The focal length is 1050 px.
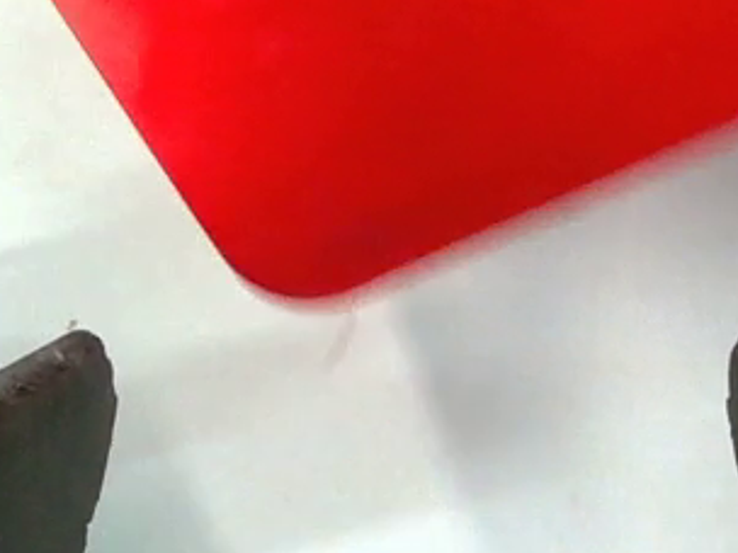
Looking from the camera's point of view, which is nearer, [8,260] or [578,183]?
[578,183]

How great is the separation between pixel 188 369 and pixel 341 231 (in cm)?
10.4

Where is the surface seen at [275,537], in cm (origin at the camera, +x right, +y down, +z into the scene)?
(-2.2, 6.1, 25.1)

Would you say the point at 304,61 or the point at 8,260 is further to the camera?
the point at 8,260

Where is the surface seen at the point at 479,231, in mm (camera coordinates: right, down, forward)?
(15, -6, 138)

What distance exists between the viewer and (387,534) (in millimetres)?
247

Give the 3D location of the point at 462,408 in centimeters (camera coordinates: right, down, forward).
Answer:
(2.1, 2.9, 23.0)

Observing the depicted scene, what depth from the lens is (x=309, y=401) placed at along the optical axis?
0.766 feet

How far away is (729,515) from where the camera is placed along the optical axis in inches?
9.21

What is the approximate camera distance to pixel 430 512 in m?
0.243

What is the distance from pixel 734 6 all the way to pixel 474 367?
11.8cm

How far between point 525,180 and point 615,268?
0.277ft

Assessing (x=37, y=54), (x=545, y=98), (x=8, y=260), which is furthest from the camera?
(x=8, y=260)

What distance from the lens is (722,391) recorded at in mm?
221

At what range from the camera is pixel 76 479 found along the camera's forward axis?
0.140 meters

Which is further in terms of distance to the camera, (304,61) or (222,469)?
(222,469)

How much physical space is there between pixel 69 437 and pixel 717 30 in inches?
3.76

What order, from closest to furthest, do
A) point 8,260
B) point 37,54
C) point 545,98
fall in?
point 545,98 → point 37,54 → point 8,260

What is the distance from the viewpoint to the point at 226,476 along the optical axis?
9.63 inches

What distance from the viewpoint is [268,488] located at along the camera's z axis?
24.5 centimetres

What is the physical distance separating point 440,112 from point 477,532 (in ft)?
0.455

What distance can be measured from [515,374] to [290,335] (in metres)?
0.049

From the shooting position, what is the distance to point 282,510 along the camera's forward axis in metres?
0.247
